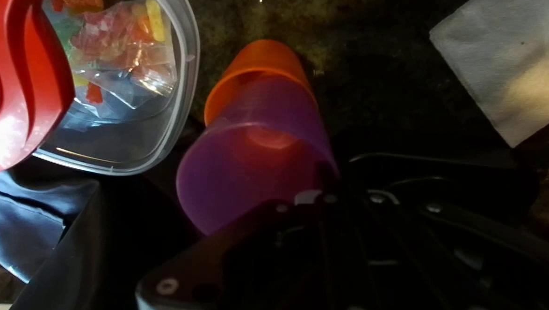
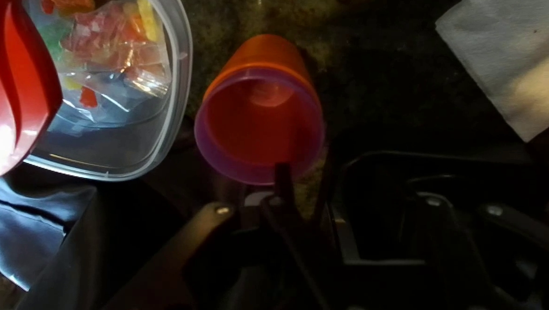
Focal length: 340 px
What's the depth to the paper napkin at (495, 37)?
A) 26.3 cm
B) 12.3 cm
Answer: A
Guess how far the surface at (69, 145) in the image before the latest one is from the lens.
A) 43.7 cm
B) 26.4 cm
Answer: B
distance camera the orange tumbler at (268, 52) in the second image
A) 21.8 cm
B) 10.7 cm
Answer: A
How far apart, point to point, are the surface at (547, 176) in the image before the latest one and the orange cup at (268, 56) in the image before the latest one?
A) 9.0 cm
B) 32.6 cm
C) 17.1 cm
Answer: B
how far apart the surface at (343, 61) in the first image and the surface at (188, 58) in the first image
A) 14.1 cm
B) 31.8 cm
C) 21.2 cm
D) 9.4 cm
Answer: A
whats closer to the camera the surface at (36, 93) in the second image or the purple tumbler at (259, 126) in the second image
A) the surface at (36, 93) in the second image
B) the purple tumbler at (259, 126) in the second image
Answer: A
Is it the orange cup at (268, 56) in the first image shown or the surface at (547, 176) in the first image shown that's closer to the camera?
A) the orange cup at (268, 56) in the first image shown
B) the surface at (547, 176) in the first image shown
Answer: A
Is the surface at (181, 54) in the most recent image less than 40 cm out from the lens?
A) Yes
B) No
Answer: A
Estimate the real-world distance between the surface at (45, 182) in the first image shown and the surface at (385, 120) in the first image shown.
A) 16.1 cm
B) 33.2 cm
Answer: B
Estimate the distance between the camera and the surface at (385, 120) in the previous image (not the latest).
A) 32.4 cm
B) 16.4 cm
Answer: A
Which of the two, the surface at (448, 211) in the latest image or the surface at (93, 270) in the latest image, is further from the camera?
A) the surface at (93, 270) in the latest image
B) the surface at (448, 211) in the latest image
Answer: A
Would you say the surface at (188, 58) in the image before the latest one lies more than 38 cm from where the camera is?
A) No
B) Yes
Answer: A
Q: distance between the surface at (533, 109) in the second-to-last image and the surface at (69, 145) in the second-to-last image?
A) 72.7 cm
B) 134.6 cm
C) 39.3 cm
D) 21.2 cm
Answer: C
